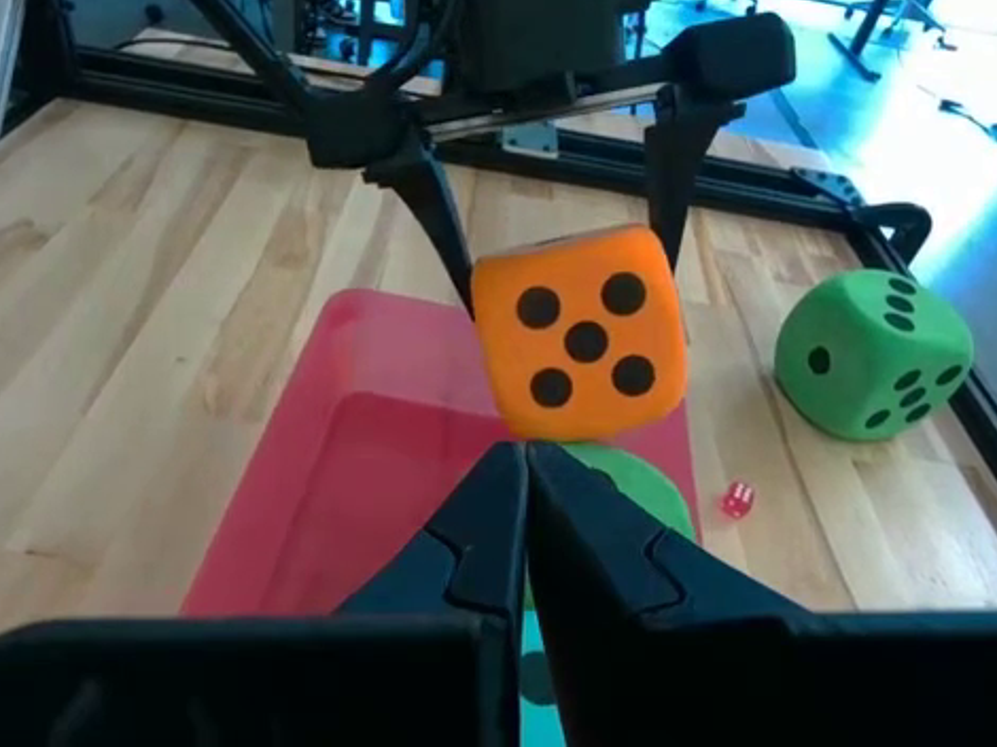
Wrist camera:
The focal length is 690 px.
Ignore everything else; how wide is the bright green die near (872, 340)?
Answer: Roughly 102 millimetres.
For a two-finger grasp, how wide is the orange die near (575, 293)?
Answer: Roughly 77 millimetres.
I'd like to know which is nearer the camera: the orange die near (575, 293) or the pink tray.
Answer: The orange die.
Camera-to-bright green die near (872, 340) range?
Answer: Roughly 392 millimetres.
